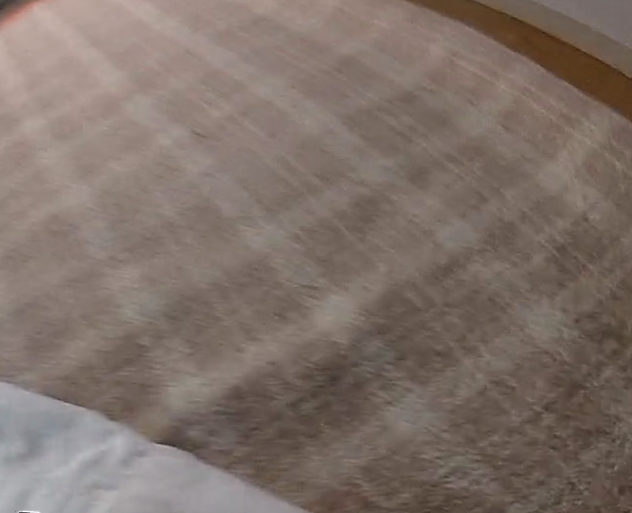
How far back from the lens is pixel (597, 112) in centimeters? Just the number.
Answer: 21.0
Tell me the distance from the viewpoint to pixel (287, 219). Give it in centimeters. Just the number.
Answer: 19.8
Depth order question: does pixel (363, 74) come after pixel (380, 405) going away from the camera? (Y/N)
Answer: Y
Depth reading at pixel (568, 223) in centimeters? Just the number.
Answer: 18.0
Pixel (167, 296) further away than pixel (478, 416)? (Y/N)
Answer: Y
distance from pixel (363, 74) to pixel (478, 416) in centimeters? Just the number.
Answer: 15.3
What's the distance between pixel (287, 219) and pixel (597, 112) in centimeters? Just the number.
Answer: 13.2
